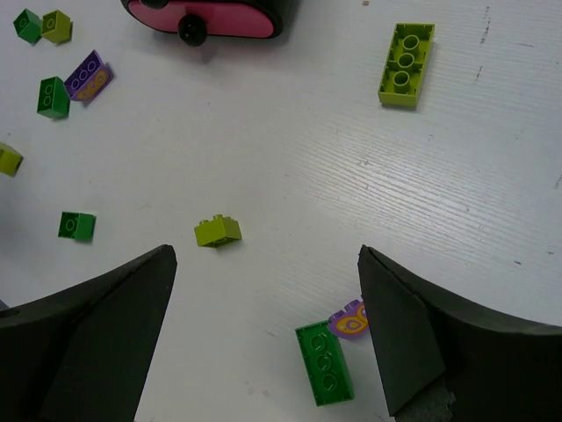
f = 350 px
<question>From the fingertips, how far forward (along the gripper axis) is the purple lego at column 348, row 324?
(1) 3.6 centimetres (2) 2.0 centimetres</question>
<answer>2</answer>
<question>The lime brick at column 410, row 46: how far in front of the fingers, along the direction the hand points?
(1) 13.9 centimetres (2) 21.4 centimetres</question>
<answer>2</answer>
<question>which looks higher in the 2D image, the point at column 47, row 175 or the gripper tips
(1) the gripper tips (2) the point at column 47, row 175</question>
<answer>2</answer>
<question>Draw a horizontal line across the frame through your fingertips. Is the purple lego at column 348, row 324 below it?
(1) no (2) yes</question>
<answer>2</answer>
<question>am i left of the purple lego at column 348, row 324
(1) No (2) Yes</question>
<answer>2</answer>
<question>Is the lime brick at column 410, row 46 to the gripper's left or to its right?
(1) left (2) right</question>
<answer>2</answer>
